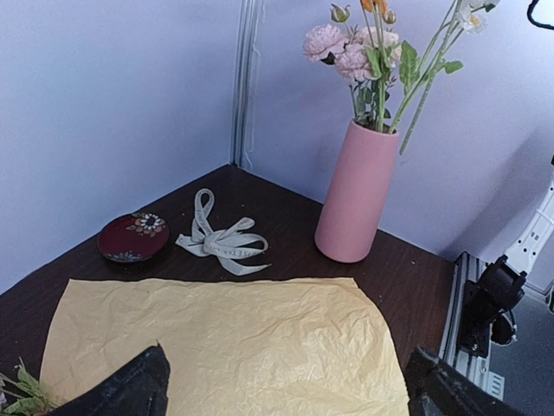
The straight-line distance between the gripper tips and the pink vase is 430 millimeters.
